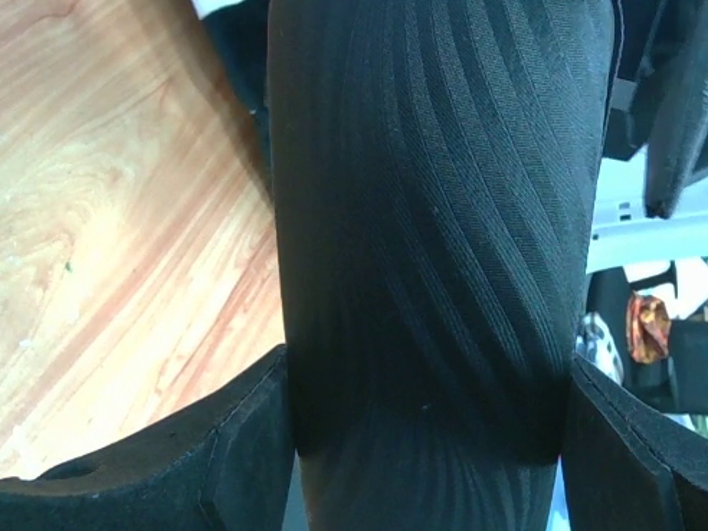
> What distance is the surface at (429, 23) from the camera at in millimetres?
~94 millimeters
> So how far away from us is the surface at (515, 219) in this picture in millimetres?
~101 millimeters
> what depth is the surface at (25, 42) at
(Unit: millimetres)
~344 millimeters
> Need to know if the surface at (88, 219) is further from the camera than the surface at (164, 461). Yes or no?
yes
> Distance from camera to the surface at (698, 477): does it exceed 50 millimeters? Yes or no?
yes
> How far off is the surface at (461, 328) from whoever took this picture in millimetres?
~107 millimeters
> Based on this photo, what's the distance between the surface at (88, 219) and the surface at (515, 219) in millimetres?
~302 millimeters
